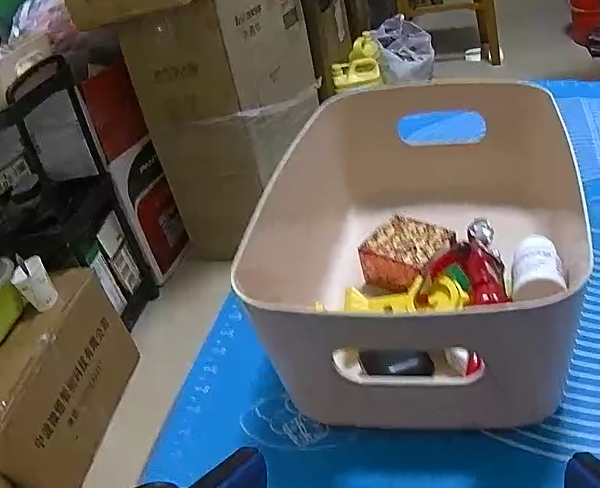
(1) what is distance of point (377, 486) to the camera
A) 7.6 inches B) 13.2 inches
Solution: B
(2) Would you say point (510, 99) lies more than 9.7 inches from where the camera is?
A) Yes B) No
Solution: A
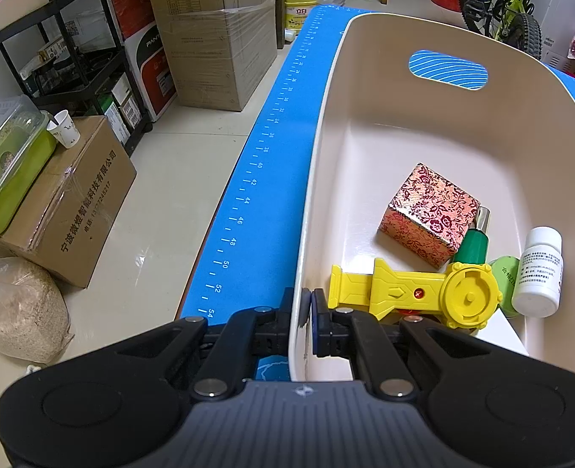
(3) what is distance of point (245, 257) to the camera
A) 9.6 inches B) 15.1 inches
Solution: A
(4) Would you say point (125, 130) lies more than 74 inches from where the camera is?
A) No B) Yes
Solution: A
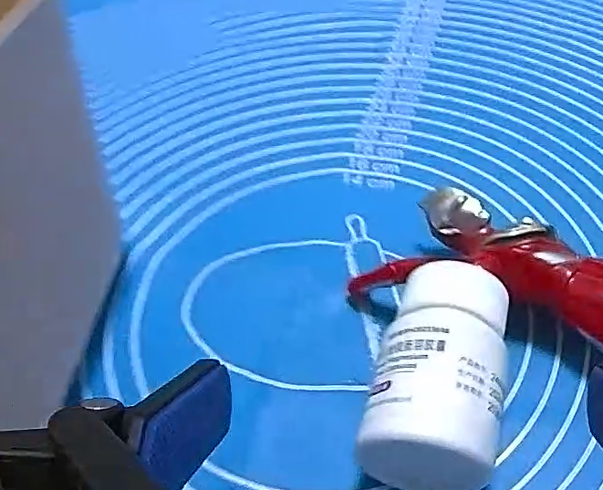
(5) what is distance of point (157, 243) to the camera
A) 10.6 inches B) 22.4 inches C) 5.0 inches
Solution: A
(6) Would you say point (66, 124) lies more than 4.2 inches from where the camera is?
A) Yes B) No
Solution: A
